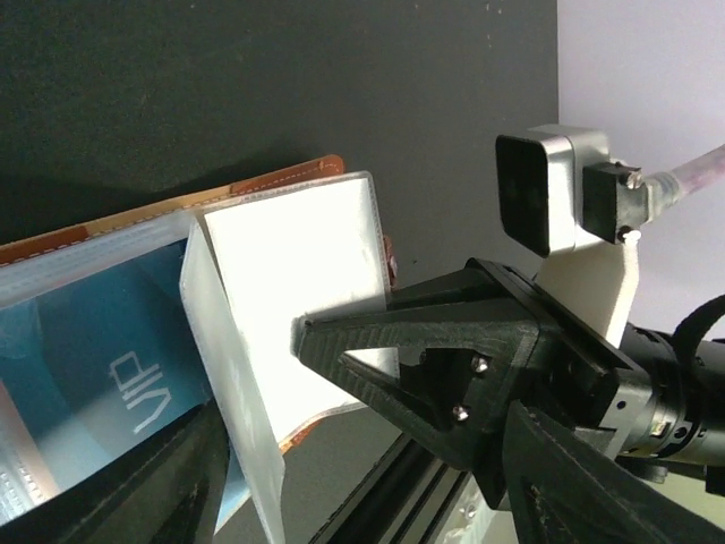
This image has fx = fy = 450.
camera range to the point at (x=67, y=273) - 9.8 cm
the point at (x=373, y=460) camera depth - 23.3 cm
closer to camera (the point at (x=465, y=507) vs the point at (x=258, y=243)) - The point at (x=258, y=243)
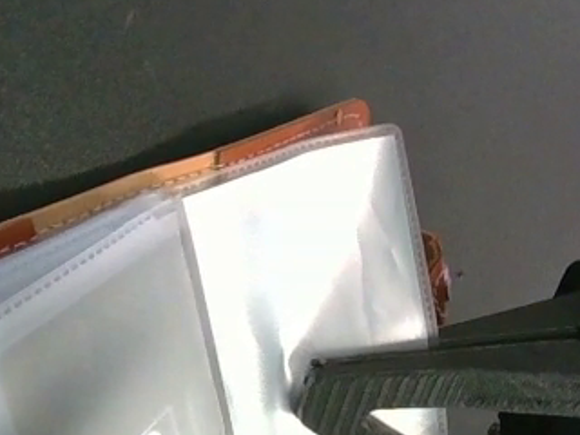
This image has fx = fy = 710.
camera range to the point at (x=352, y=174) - 15.8 cm
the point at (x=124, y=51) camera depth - 13.2 cm
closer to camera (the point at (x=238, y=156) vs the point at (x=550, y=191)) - The point at (x=238, y=156)
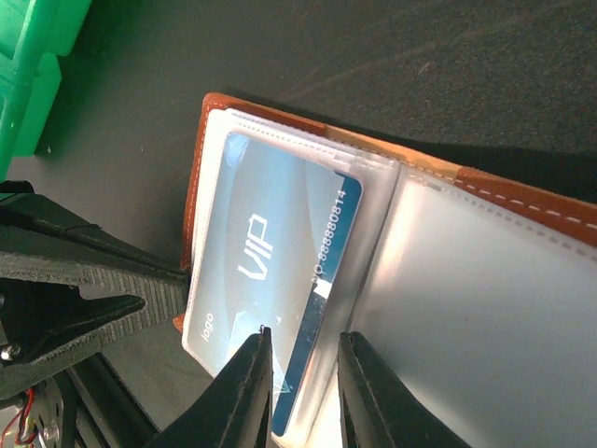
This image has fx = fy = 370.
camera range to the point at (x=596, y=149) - 6.8 cm
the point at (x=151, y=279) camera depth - 13.5 cm
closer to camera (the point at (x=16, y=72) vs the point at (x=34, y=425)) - The point at (x=16, y=72)
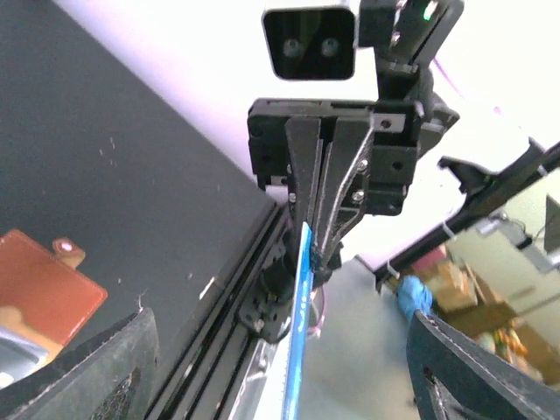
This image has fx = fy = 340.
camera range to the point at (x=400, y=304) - 82.8 cm
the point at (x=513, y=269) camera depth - 291.5 cm
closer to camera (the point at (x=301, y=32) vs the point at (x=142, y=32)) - The point at (x=301, y=32)
